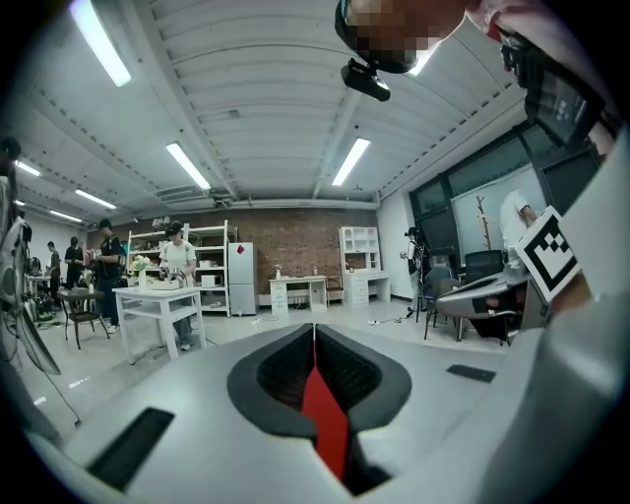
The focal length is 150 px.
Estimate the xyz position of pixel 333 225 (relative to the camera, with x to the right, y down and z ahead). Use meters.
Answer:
(0.547, -0.652, 4.058)

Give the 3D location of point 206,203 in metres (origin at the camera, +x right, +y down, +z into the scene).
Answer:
(-2.681, -1.159, 3.173)

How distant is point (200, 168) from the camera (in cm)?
229.0

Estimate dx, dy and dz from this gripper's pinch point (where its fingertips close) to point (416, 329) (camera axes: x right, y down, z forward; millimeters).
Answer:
(1508, 1120, 1660)

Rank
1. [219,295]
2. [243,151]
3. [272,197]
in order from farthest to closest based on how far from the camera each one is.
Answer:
[272,197] > [219,295] > [243,151]

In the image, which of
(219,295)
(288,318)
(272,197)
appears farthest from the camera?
(272,197)

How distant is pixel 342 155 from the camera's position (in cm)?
250.8

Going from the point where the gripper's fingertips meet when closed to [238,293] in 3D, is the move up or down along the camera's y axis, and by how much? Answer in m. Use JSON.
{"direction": "down", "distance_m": 0.882}

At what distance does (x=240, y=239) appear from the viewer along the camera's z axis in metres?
3.579

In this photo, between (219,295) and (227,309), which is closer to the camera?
(227,309)

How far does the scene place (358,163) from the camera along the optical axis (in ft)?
9.099

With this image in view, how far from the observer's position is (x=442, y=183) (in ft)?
7.855

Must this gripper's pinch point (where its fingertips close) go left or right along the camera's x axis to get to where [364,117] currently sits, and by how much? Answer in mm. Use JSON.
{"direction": "right", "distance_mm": 733}

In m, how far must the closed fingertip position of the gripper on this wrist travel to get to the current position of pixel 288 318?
2.974

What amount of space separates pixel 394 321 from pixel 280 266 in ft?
9.131

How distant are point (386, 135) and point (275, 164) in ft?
6.882

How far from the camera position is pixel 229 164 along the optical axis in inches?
95.83

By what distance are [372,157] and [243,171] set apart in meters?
2.622

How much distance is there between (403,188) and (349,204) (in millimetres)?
1422

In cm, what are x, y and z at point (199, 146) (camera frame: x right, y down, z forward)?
(-169.4, -153.9, 161.8)

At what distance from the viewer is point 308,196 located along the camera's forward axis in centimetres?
402.2

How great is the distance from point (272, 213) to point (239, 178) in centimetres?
120.2

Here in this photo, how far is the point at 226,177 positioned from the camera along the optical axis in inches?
103.35

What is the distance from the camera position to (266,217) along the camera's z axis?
374.5cm

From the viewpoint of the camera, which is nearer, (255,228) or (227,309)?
(227,309)

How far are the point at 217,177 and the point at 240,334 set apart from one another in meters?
3.106

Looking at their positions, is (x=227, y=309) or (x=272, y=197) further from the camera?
(x=272, y=197)
